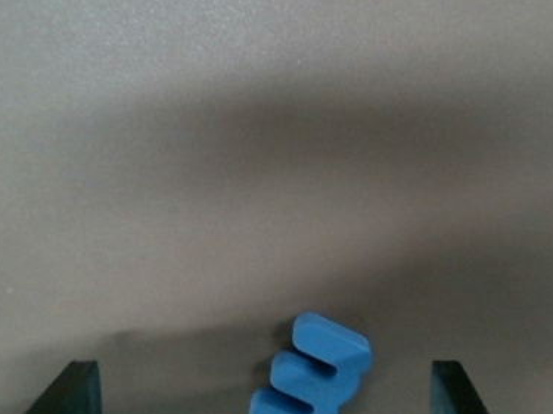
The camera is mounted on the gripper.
The spot at pixel column 289, row 108 lies at roughly 15.3 centimeters from the camera.
The camera depth at the spot at pixel column 382, row 120 is 15.4 centimeters.
The camera depth at the spot at pixel column 524, row 118 is 15.3 centimeters.
